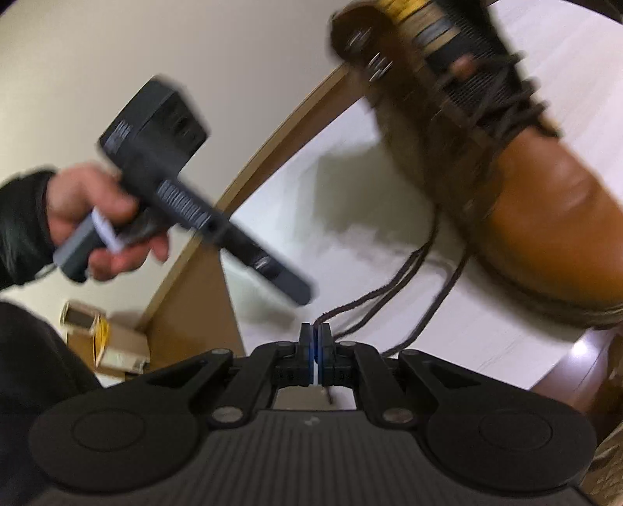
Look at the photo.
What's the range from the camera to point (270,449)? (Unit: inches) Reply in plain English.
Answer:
Measured from the camera, point (270,449) is 1.8 in away.
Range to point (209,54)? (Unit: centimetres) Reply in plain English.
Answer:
The camera sees point (209,54) at a depth of 111.8 cm.
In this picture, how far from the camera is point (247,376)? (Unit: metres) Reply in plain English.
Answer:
Measured from the camera, point (247,376) is 0.074 m away.
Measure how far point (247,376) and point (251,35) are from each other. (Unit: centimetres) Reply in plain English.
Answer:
The Euclidean distance from point (247,376) to point (251,35) measures 168.3 cm.
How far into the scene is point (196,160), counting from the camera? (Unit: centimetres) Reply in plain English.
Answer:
The distance from the camera to point (196,160) is 143.6 cm.
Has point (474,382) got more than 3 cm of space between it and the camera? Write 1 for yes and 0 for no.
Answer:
1
